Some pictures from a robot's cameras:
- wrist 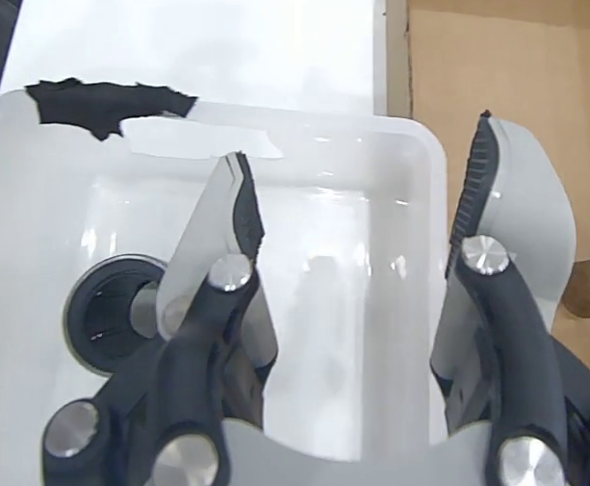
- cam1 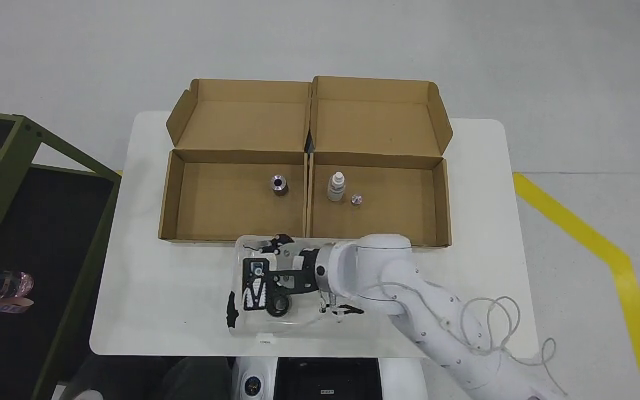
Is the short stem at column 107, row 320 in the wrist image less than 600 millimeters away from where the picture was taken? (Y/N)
Y
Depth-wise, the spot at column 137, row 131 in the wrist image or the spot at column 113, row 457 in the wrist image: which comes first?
The spot at column 113, row 457 in the wrist image is nearer.
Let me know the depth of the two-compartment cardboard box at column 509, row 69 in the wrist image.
Roughly 312 millimeters from the viewpoint.
